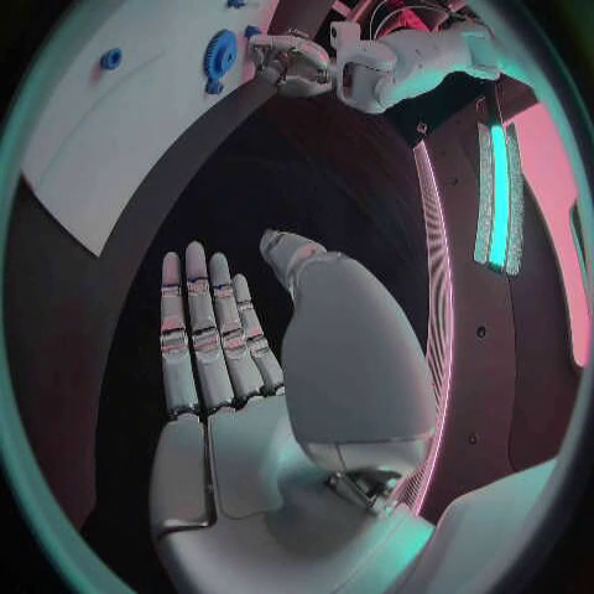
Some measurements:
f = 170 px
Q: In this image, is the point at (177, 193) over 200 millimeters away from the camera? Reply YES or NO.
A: YES
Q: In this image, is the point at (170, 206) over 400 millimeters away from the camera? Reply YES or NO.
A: NO
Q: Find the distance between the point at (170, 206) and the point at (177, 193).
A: roughly 25 millimeters
